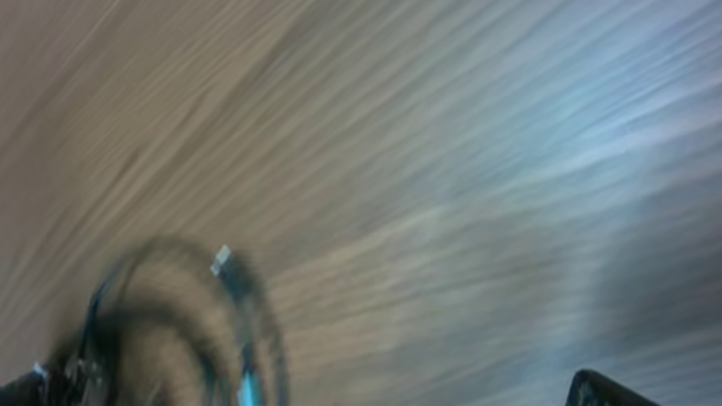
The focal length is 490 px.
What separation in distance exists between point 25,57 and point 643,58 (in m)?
0.437

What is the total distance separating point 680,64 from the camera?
0.181m

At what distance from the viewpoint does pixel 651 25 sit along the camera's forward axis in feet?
0.606

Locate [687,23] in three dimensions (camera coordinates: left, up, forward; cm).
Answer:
(-11.3, 6.2, 18.0)

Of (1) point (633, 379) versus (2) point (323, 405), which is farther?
(2) point (323, 405)

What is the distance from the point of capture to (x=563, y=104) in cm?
20.0

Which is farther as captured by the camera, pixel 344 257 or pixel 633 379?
pixel 344 257

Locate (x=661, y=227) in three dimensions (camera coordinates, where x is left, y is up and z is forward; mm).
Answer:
(-109, -9, 186)

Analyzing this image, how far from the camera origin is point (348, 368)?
25.5cm

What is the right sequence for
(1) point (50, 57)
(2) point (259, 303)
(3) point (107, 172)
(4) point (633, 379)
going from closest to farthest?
(4) point (633, 379)
(2) point (259, 303)
(3) point (107, 172)
(1) point (50, 57)

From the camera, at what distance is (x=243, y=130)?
0.279 meters

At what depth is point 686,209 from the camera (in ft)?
0.599

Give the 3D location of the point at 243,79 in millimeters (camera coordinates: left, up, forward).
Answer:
(67, 70, 278)

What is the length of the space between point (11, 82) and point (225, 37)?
252 millimetres

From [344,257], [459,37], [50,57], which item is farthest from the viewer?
[50,57]

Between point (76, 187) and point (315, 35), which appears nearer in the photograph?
point (315, 35)

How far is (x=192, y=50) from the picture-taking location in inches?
11.65

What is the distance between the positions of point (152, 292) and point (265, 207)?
0.118 meters

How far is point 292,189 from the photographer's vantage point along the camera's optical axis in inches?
10.45

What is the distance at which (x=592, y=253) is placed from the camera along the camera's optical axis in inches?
7.78

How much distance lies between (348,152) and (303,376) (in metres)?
0.126

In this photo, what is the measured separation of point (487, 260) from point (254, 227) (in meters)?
0.132

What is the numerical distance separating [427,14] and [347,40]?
4.2 cm
